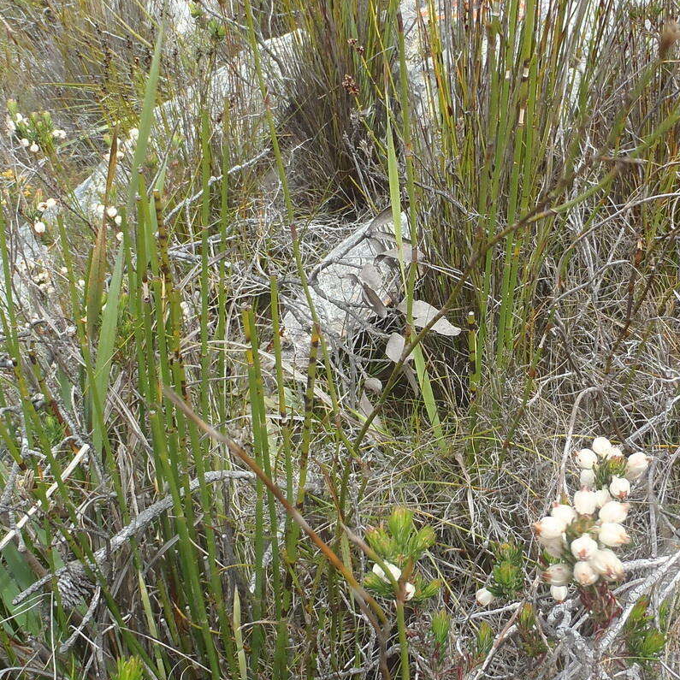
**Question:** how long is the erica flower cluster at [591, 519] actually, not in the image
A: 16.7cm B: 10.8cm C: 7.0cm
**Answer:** C

